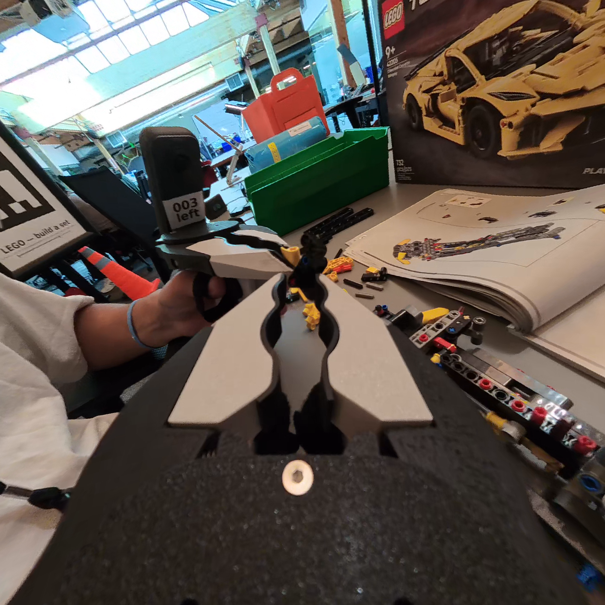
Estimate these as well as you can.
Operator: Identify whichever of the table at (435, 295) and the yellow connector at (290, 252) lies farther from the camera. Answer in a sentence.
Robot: It's the table.
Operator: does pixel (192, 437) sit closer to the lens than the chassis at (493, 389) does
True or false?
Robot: true
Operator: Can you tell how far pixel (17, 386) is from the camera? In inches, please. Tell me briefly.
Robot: Estimated at 9.5 inches.
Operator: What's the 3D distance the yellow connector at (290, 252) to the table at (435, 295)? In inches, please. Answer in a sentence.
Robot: That's roughly 7.0 inches.
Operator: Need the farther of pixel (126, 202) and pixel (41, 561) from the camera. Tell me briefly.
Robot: Pixel (126, 202), I'd say.
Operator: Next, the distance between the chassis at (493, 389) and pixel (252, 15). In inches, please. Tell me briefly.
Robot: About 287.4 inches.
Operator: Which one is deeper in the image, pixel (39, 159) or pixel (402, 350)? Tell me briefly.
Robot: Probably pixel (39, 159).
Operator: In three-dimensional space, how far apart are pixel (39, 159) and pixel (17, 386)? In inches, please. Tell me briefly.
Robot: ~263.0 inches
